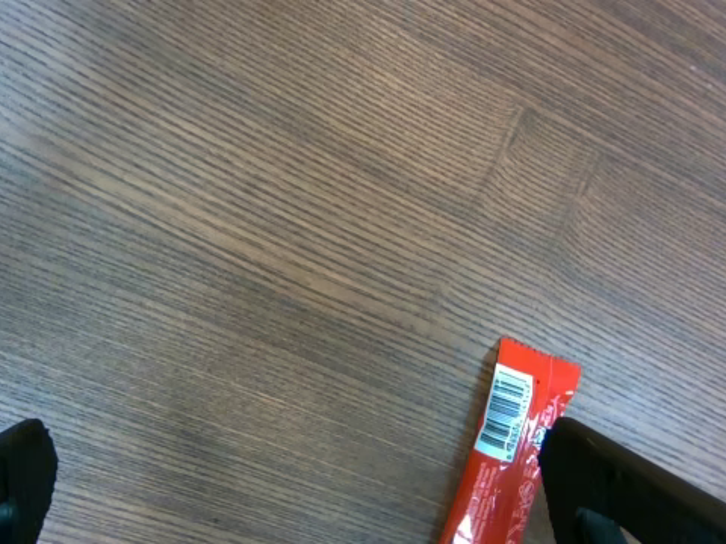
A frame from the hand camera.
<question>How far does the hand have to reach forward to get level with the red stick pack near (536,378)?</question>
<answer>0.076 metres.</answer>
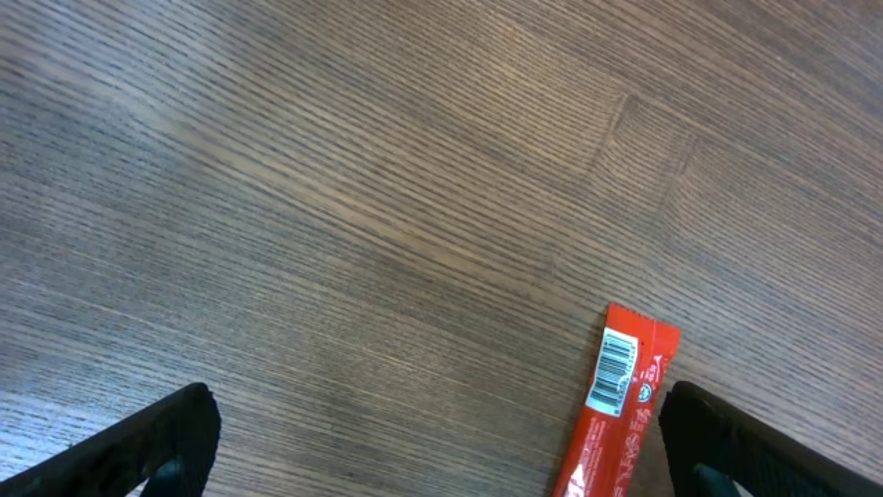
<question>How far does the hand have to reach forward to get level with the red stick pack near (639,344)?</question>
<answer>0.077 metres.</answer>
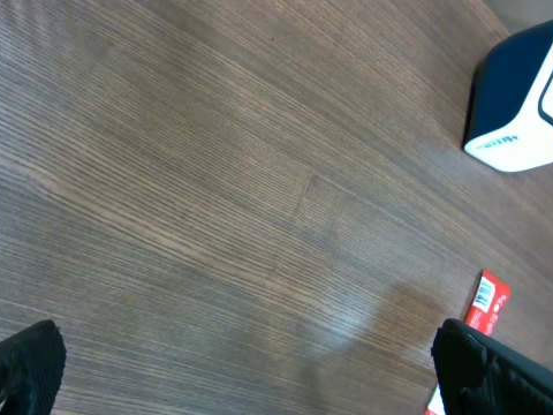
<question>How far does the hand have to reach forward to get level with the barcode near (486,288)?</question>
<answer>0.236 metres.</answer>
